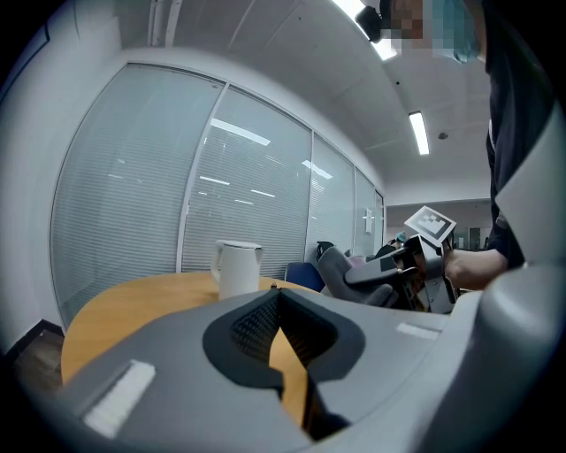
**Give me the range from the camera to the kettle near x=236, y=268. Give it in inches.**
About 16.0 inches.

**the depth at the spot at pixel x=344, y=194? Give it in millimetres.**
The depth is 1820 millimetres.

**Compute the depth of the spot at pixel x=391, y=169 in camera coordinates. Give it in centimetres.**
That's 331.9 centimetres.

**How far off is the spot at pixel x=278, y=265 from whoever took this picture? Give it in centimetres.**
Looks like 115.7 centimetres.

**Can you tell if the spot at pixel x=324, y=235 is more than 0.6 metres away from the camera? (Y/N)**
Y

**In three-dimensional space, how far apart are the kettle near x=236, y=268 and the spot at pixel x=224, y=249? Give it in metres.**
About 0.078 metres.

